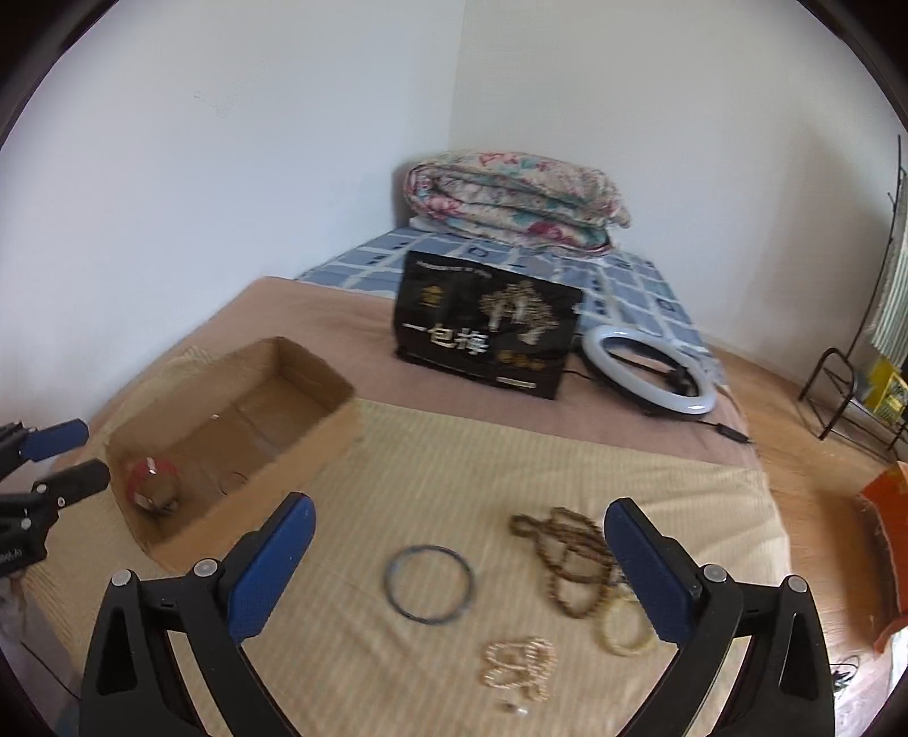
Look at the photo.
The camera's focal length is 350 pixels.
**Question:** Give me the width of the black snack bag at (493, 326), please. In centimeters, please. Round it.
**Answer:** It measures about 15 cm.

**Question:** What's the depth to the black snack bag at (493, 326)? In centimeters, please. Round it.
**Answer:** Estimated at 43 cm.

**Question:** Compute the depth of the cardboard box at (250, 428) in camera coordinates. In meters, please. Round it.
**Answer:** About 0.34 m from the camera.

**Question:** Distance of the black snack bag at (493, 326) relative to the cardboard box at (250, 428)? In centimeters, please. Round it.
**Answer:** roughly 32 cm

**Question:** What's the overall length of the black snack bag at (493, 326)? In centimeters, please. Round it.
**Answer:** I'd guess 23 cm.

